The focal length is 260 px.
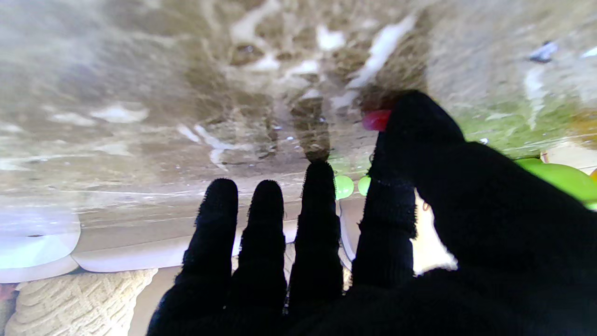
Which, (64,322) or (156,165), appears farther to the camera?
(64,322)

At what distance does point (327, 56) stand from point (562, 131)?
18.3cm

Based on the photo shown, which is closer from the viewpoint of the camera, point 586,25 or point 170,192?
point 586,25

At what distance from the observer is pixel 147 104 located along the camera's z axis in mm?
74

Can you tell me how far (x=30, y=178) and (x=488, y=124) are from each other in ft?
0.780

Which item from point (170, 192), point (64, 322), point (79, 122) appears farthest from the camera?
point (64, 322)

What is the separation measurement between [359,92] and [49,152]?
0.405 ft

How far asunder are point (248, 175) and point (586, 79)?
6.79 inches

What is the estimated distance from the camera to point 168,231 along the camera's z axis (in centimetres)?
49.3

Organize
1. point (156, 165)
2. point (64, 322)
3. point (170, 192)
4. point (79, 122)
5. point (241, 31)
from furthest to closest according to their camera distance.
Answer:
point (64, 322), point (170, 192), point (156, 165), point (79, 122), point (241, 31)

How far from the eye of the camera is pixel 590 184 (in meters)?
0.196

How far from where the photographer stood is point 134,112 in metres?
0.077

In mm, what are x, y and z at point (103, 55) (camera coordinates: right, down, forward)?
(-41, -23, 53)

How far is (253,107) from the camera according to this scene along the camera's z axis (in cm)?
8.3

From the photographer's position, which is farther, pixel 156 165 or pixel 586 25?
pixel 156 165

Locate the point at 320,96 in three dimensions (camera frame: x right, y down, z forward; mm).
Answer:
(7, -22, 81)

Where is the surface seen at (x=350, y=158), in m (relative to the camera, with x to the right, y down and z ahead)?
(0.033, -0.004, 0.164)

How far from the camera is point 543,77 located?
8.4 cm

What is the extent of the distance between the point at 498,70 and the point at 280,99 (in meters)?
0.067

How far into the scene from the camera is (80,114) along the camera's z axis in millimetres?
75

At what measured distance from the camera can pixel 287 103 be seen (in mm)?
83

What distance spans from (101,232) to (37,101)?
1.766 ft

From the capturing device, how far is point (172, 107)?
0.077 meters
